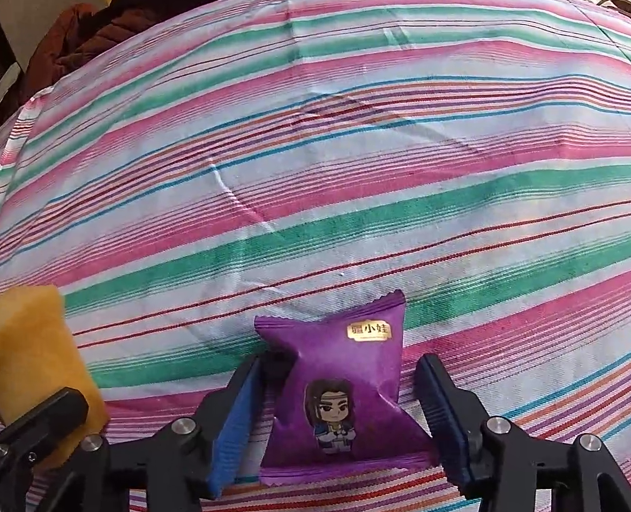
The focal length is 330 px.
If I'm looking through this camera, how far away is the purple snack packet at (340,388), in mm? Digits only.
90
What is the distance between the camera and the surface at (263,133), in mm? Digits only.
170
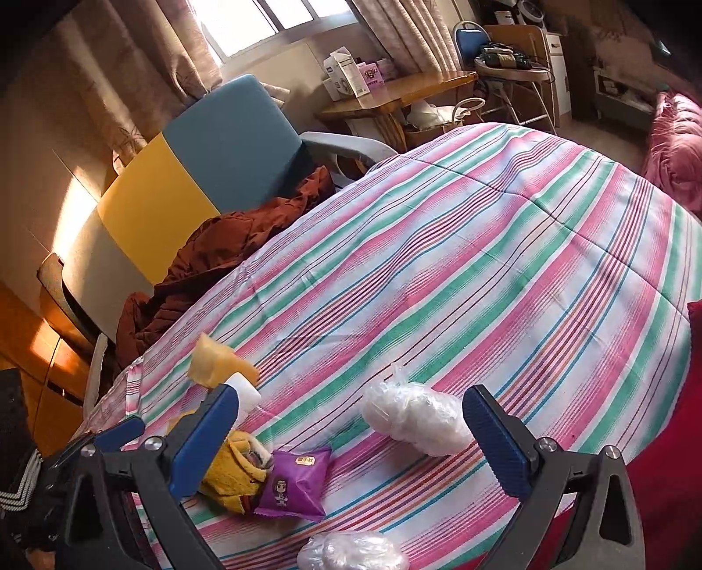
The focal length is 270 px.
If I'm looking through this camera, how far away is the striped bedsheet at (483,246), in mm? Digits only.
245
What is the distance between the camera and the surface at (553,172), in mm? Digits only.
257
